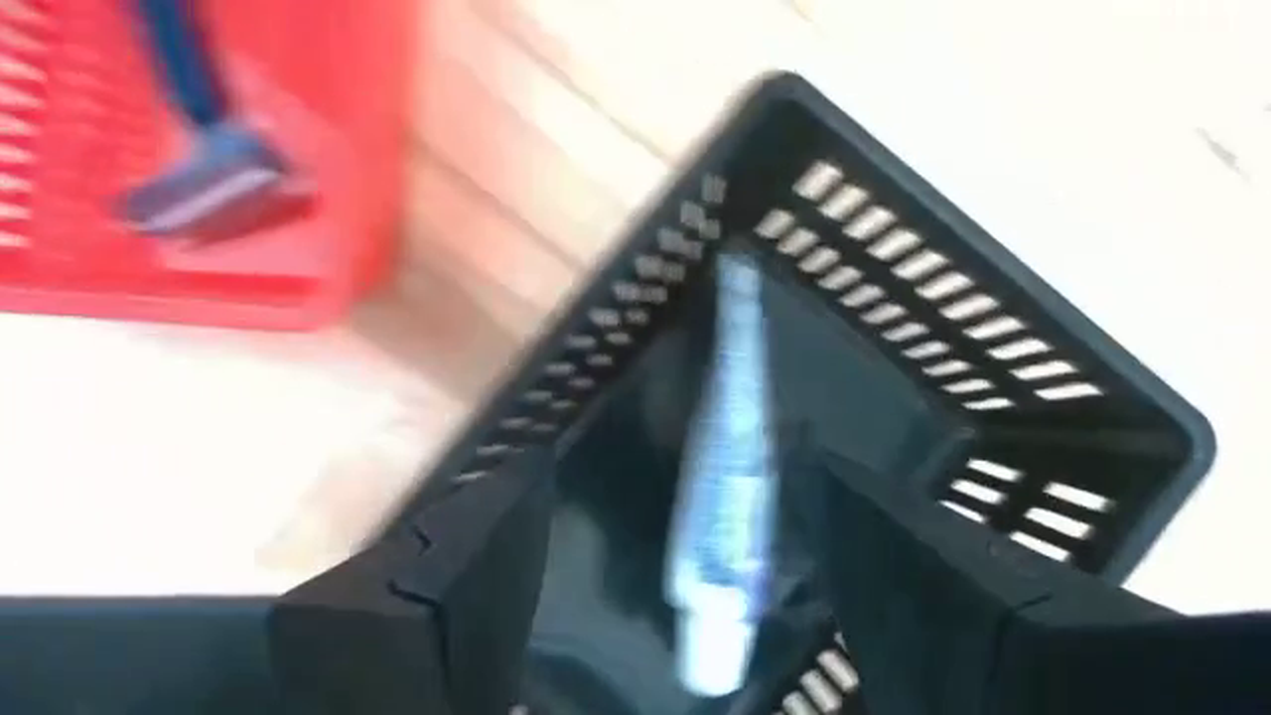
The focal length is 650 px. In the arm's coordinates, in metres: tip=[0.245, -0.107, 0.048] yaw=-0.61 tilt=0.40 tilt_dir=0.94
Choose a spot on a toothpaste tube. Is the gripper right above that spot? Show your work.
Toothpaste tube: pixel (725, 505)
Where the gripper would land: (669, 443)
Gap right in the image ≈ 0.011 m
Gap up in the image ≈ -0.012 m
Image right, in the arm's axes = (cos(yaw), sin(yaw)) = (cos(-0.61), sin(-0.61)) = (0.820, -0.573)
Image up, in the arm's axes = (-sin(yaw), cos(yaw)) = (0.573, 0.820)
Move = gap right * image right + gap up * image up = 0.011 * (0.820, -0.573) + (-0.012) * (0.573, 0.820) = (0.002, -0.016) m
Goal = tip + move = (0.245, -0.107) + (0.002, -0.016) = (0.247, -0.123) m
Length of the move = sqrt(0.002^2 + (-0.016)^2) = 0.016 m
Lined up (within 0.02 m)? 0.016 < 0.02, so yes
